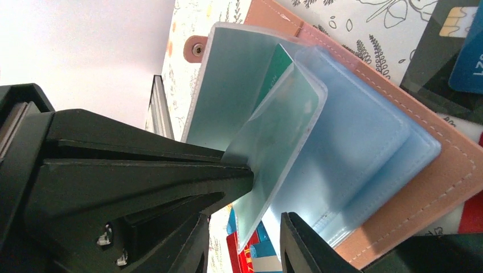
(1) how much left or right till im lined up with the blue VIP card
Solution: 0.064 meters right.
